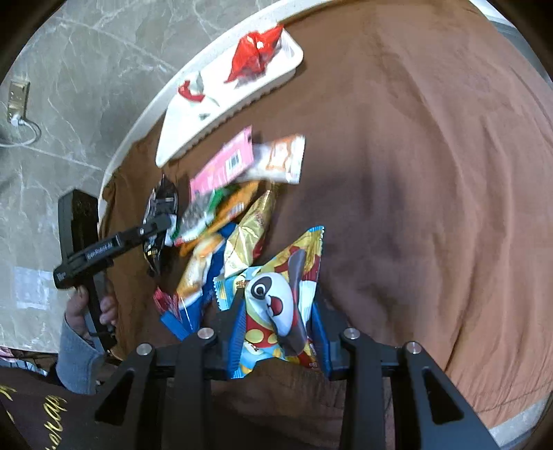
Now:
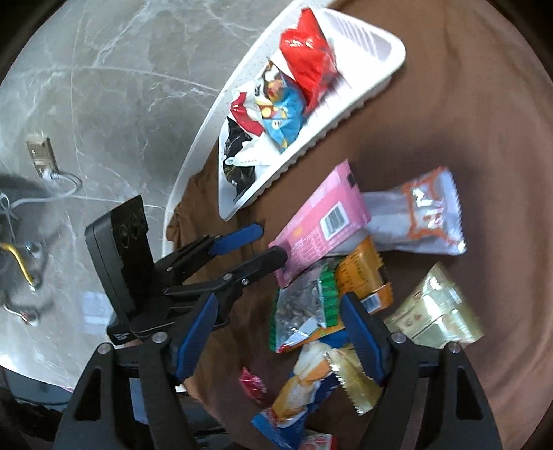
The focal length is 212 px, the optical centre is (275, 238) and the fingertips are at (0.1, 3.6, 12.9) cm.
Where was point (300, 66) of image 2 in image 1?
[237, 62]
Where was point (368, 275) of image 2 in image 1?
[246, 193]
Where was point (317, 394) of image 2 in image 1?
[208, 272]
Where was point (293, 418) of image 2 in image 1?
[191, 297]
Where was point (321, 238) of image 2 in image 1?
[224, 173]
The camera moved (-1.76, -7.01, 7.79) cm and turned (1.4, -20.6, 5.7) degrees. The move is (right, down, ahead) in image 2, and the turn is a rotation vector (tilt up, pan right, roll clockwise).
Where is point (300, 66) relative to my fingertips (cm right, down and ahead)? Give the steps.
Same point in image 1: (237, 62)
Lens distortion: too large to triangulate
Depth ≈ 13.9 cm
Right of the camera ≈ 2.1 cm
Down from the camera ≈ -14.9 cm
From the fingertips = (right, down, depth) − fingertips = (2.1, -14.9, 13.9) − (0.1, 3.6, 12.9) = (2.0, -18.5, 1.0) cm
Between the fingers? no
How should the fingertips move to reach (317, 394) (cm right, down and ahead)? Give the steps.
Same point in image 1: (208, 272)
Lens distortion: too large to triangulate
Depth ≈ 11.6 cm
Right of the camera ≈ 2.9 cm
Down from the camera ≈ 10.8 cm
From the fingertips = (right, down, depth) − fingertips = (2.9, 10.8, 11.6) − (0.1, 3.6, 12.9) = (2.8, 7.2, -1.3) cm
Between the fingers? no
